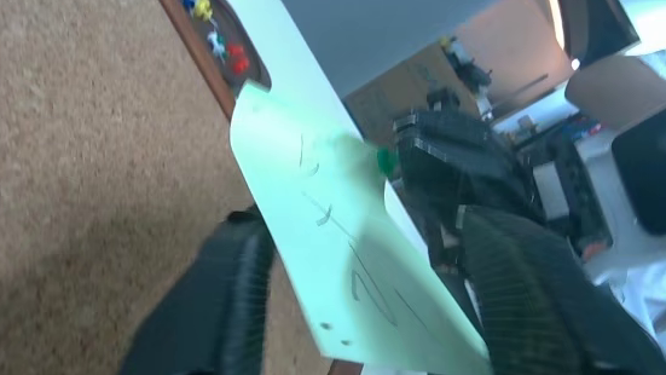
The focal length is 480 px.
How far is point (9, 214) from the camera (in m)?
0.12
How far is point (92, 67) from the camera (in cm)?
17.5
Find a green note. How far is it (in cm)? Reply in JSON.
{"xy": [376, 306], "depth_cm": 10.2}
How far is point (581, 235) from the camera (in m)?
0.16
